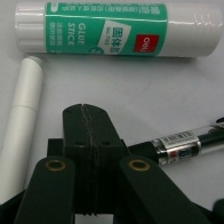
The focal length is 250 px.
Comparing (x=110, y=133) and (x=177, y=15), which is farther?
(x=177, y=15)

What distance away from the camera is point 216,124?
131 millimetres

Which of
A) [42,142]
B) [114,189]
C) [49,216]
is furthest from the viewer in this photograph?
[42,142]

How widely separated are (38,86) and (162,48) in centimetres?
6.3

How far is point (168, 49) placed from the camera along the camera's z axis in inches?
5.04

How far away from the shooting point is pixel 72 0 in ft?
0.490

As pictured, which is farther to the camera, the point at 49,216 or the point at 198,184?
the point at 198,184

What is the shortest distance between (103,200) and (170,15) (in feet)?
0.293

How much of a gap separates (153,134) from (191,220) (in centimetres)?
7.3

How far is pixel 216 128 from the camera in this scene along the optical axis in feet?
0.406

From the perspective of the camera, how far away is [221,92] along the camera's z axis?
0.141 meters

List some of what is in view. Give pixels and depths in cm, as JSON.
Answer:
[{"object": "white pen", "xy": [23, 120], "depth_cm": 10.7}]

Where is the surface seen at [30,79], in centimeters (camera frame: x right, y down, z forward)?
(-3.9, -1.6, 11.5)

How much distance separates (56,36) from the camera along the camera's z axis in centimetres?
11.6

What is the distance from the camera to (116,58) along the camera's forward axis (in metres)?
0.138

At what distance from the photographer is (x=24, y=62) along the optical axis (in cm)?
11.8

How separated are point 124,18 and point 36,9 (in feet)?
0.137

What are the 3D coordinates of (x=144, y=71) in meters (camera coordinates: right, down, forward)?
(0.017, -0.022, 0.138)
